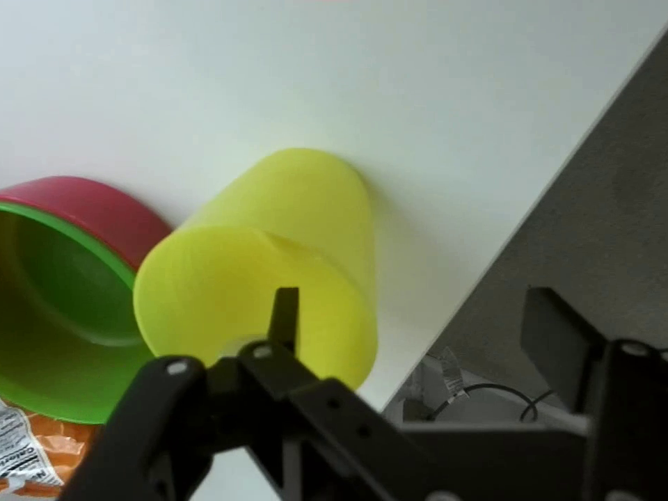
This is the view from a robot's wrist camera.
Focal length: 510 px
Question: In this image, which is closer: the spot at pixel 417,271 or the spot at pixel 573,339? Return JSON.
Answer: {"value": "spot at pixel 573,339"}

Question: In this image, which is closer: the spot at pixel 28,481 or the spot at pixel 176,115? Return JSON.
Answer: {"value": "spot at pixel 176,115"}

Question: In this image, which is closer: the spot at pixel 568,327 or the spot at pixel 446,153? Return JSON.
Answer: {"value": "spot at pixel 568,327"}

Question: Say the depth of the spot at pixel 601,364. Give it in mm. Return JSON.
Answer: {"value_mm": 112}

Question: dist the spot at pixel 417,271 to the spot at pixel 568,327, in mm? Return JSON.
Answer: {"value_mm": 100}

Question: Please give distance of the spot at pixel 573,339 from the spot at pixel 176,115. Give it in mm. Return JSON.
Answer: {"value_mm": 167}

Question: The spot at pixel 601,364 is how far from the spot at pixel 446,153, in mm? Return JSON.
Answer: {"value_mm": 109}

